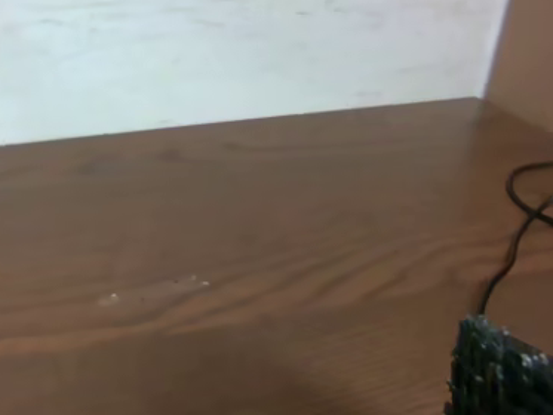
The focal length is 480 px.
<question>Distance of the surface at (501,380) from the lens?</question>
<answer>8.5 cm.</answer>
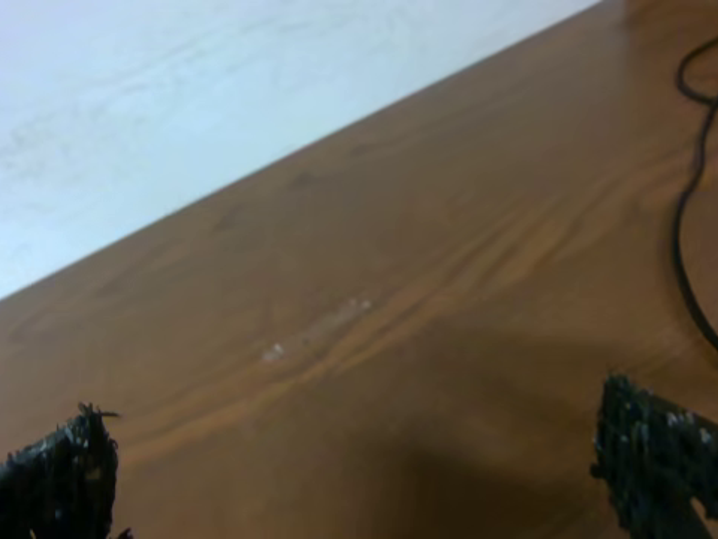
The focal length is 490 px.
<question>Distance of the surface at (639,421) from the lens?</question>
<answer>8.1 cm.</answer>
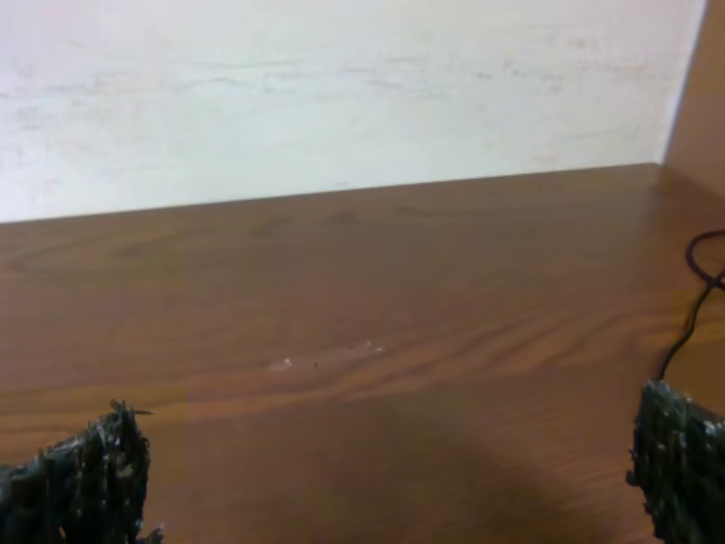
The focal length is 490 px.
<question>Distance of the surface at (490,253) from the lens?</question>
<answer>48.5 cm.</answer>
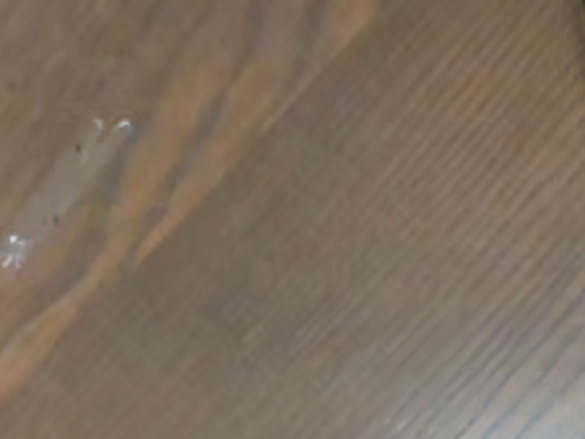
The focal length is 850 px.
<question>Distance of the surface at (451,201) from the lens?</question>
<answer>30.8 cm.</answer>
